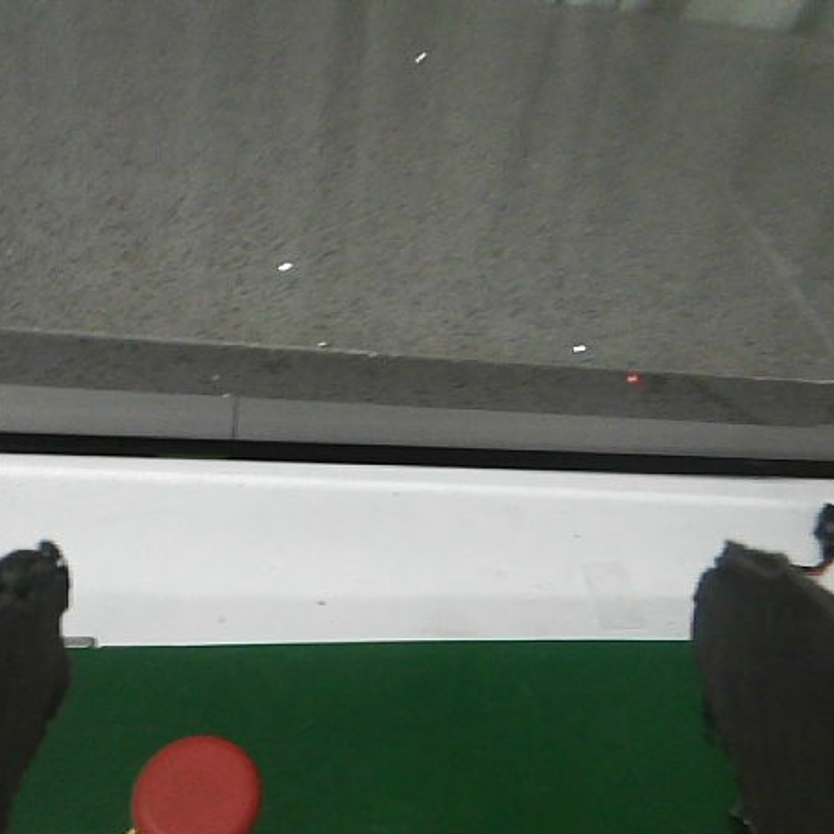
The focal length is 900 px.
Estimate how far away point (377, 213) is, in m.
0.63
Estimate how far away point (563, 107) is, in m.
0.81
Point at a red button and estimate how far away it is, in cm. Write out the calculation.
Location: (198, 792)
Edge pixels: (131, 800), (259, 800)
Apparent size = 259 - 131 = 128 px
Physical size ≈ 3.5 cm
Depth = focal length × physical size / apparent size = 900 × 3.5 / 128 = 24.6 cm
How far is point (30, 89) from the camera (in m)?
0.68
